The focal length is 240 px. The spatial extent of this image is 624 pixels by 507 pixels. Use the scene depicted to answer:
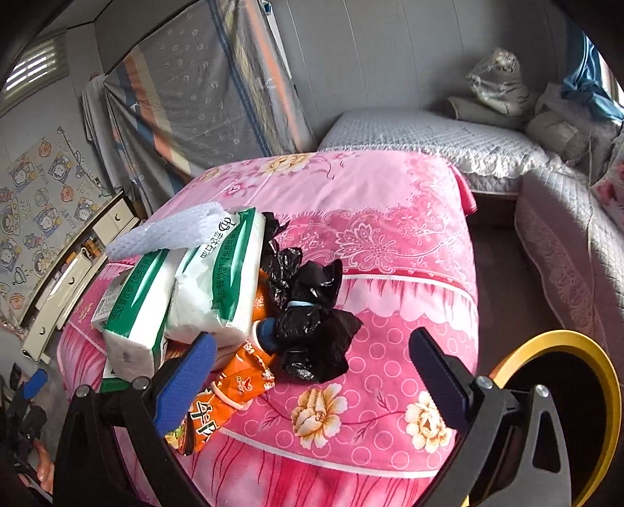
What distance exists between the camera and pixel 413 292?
222 millimetres

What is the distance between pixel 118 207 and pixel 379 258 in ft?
8.93

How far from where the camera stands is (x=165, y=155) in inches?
59.25

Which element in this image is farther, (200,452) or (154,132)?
(154,132)

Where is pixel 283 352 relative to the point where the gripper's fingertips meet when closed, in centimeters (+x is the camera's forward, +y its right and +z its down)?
(6.6, -2.5, 3.8)

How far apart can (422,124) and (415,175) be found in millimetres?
1023

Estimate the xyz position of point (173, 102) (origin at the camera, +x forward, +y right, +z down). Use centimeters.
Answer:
(119.0, -98.3, -115.8)

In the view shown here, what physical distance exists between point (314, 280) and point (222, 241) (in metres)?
0.10

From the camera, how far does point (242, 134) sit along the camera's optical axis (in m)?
1.34

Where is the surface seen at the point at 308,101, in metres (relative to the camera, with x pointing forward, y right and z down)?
(1.561, -0.029, -1.285)

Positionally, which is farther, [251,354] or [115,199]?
[115,199]

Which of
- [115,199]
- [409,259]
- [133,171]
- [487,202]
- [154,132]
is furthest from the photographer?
[115,199]

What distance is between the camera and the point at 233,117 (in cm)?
125.9

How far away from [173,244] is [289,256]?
0.12m

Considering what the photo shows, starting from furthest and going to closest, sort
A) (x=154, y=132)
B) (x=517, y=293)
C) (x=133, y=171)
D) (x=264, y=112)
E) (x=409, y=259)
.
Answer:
(x=133, y=171)
(x=154, y=132)
(x=264, y=112)
(x=517, y=293)
(x=409, y=259)

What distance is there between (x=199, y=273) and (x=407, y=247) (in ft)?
0.73

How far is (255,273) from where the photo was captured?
226 mm

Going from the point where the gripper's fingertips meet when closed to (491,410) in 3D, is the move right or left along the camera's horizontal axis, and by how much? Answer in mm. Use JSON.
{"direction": "right", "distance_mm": 52}

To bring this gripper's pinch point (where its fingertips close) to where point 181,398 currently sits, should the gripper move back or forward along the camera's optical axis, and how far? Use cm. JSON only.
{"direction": "back", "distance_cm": 6.0}

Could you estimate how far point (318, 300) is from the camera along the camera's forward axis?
0.702 ft

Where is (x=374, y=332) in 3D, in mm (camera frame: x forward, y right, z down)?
(201, 55, 59)

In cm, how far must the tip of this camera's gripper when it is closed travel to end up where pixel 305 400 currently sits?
8.2

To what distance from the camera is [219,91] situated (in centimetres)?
113.3

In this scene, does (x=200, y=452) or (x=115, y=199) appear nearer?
(x=200, y=452)

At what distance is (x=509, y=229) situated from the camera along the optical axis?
0.90 m

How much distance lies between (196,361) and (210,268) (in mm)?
134

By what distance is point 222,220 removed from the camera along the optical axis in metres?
0.27
